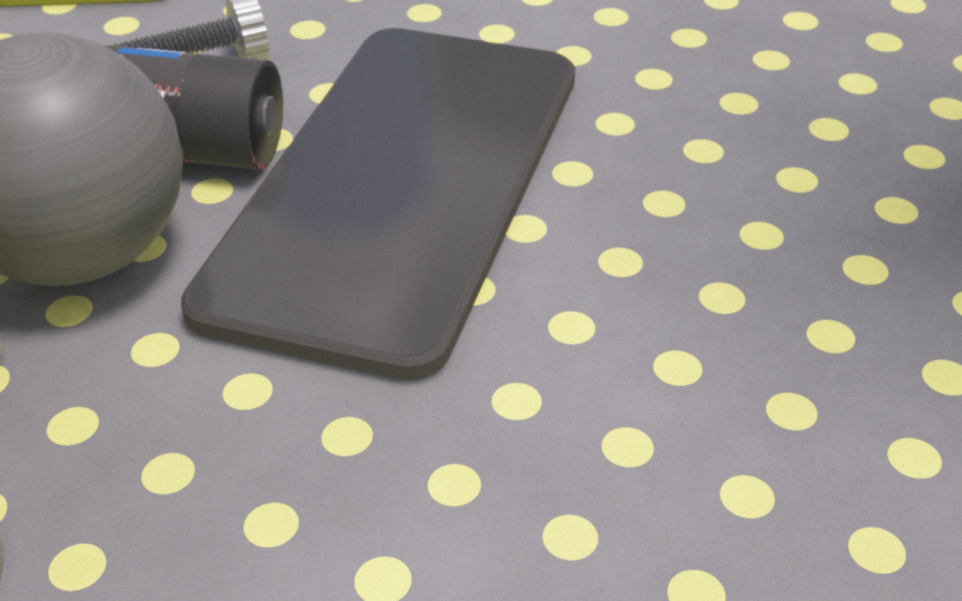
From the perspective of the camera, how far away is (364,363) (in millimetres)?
310

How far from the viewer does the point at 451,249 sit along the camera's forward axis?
1.107 ft

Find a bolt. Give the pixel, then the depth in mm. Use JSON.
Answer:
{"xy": [216, 34], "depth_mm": 411}

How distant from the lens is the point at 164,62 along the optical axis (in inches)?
14.30

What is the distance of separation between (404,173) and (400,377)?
0.257ft

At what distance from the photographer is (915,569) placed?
26.9cm

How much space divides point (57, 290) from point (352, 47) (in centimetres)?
14.5

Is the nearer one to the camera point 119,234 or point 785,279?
point 119,234

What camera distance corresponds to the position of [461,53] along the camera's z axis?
0.41 metres

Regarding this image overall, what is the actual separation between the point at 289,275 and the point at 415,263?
3.4cm

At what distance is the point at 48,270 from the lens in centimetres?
31.2

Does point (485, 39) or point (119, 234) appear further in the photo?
point (485, 39)

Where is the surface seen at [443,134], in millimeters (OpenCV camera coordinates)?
(-12, -51, 378)

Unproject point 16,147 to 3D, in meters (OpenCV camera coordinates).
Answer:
(-0.111, -0.037, 0.294)

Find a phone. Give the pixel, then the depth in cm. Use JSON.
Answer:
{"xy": [386, 206], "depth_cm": 35.2}

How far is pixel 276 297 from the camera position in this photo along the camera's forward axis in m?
0.32

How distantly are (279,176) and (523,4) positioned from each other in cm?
13.7

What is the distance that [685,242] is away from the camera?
351 mm

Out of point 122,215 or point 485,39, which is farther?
point 485,39
